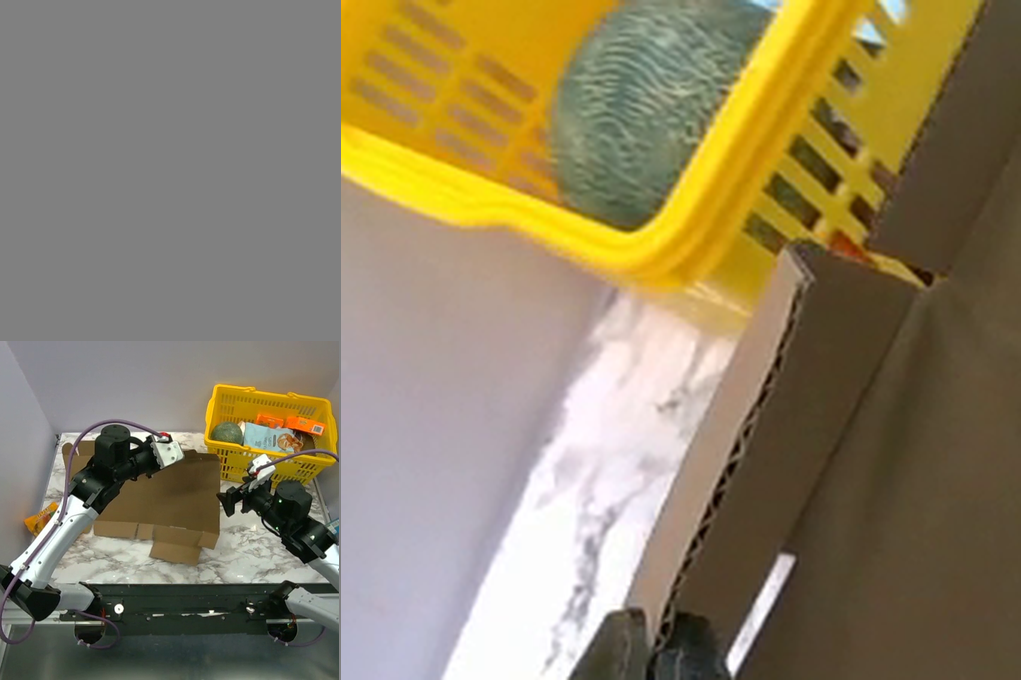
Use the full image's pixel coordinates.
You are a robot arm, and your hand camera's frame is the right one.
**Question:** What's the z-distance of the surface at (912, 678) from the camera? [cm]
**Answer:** 23.3 centimeters.

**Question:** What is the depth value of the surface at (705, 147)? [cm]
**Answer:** 38.7 centimeters.

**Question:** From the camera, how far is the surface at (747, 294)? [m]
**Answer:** 0.434 meters.

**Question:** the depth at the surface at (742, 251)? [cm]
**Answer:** 41.8 centimeters.

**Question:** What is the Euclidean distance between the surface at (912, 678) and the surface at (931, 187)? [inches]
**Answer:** 3.8 inches.

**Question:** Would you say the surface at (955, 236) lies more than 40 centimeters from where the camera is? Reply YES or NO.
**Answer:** NO.

